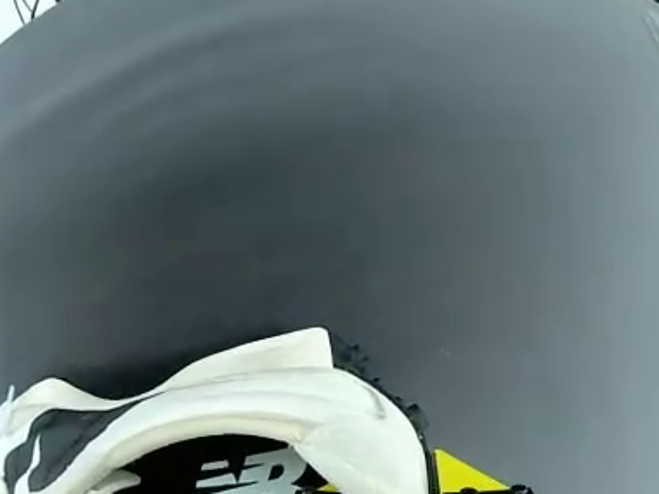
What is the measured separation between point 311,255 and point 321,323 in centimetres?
3.7

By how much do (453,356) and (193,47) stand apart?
266 mm

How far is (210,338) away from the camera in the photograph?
18.9 centimetres

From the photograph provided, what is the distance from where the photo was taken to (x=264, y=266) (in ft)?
0.649

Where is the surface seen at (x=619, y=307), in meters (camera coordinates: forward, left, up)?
(0.219, -0.226, -0.040)

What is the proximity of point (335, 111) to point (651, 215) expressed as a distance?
28.6 cm

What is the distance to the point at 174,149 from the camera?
0.666 feet

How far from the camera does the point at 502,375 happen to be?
0.201 m

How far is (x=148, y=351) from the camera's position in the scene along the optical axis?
185 mm

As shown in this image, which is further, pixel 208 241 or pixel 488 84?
pixel 488 84

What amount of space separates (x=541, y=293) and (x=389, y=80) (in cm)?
17.5

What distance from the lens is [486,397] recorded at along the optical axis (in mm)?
198

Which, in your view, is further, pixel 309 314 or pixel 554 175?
pixel 554 175

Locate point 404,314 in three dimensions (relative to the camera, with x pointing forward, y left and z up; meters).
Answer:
(0.201, -0.042, -0.038)

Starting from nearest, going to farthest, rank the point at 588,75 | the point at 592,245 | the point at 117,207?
the point at 117,207 → the point at 592,245 → the point at 588,75

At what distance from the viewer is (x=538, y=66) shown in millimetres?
243

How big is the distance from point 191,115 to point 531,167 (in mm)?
227

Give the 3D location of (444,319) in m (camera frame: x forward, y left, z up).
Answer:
(0.203, -0.067, -0.042)

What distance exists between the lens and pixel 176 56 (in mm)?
212

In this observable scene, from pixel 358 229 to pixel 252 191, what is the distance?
0.209ft

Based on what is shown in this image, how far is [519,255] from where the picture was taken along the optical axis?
21.4cm

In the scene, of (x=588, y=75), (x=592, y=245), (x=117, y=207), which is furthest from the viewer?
(x=588, y=75)
